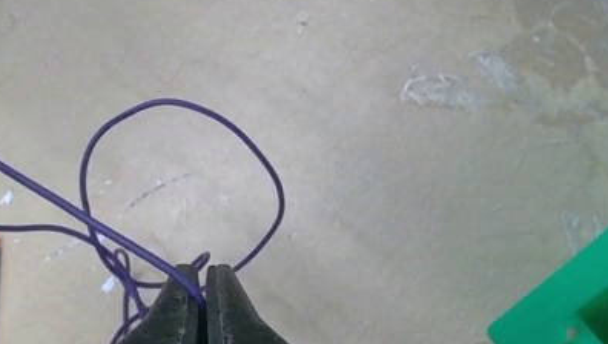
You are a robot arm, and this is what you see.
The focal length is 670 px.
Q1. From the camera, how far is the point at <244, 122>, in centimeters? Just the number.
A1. 28.0

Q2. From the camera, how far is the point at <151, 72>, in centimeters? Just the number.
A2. 29.8

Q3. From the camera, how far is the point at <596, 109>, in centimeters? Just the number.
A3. 24.9

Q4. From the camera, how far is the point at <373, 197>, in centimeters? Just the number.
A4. 25.7

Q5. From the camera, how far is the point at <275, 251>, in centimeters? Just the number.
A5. 26.0

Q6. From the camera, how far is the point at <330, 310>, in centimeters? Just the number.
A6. 24.7

